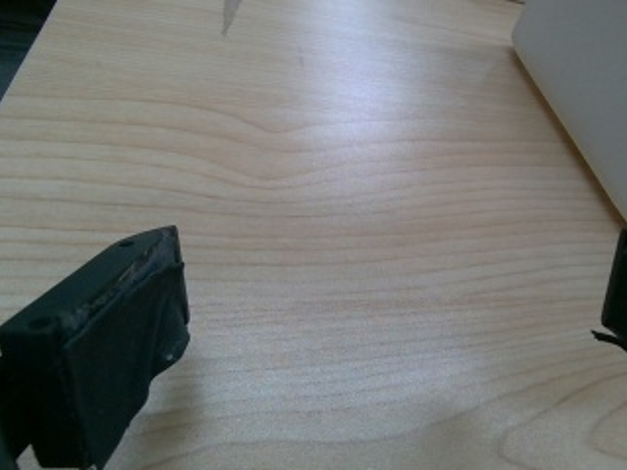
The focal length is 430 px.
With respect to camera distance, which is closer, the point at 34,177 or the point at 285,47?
the point at 34,177

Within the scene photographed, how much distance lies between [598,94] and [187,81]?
0.190 m

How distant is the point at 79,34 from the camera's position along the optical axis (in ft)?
0.657

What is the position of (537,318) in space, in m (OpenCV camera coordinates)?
(0.081, 0.030, 0.146)

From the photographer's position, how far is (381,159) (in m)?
0.183

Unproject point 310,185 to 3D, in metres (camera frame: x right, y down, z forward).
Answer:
(-0.001, -0.020, 0.168)

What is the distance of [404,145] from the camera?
0.629 feet

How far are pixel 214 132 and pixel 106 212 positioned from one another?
2.13 inches

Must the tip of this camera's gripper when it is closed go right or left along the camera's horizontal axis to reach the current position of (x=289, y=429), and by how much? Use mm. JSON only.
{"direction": "left", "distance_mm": 26}

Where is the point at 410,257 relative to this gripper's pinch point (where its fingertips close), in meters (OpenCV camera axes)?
(0.016, 0.001, 0.042)

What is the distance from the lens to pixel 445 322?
0.140 m

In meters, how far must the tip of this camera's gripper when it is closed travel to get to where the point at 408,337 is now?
0.036

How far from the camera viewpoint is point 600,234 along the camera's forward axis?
0.580ft

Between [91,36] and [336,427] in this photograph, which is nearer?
[336,427]

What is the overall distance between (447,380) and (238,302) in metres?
0.069

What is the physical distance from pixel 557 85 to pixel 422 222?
124mm

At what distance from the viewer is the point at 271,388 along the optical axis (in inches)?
4.69

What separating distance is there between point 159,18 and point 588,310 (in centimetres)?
23.6

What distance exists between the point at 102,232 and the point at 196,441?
2.83 inches

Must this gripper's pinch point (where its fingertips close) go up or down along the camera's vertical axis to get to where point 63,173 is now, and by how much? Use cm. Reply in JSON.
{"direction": "up", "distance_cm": 2.9}

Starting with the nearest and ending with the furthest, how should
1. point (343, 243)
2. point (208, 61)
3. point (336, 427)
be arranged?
point (336, 427), point (343, 243), point (208, 61)

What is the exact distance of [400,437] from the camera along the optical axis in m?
0.115

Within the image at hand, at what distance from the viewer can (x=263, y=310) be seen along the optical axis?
133 mm

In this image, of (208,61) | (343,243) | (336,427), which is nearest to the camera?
(336,427)

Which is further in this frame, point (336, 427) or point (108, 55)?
point (108, 55)

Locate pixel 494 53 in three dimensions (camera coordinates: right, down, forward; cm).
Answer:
(11.5, -11.6, 26.1)

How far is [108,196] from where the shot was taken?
0.489ft
